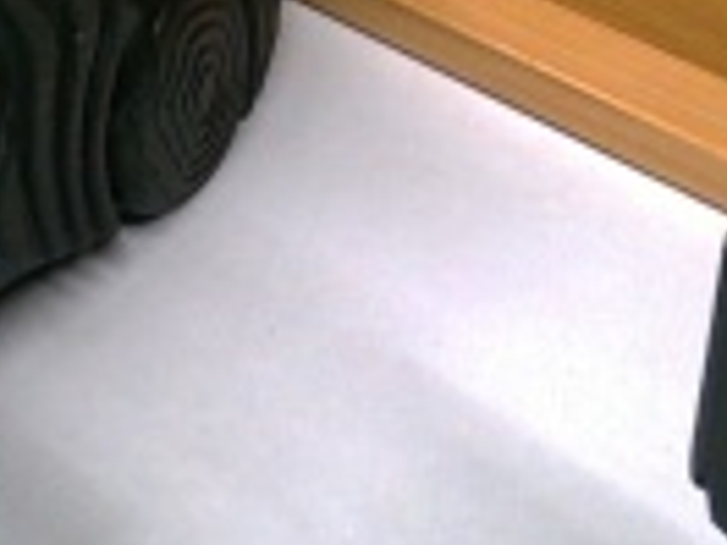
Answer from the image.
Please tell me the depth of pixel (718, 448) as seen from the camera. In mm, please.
106 millimetres
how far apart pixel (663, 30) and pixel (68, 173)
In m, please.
0.123 metres
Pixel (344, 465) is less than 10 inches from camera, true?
yes
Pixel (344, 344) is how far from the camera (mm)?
172 millimetres
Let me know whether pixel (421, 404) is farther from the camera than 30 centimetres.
no
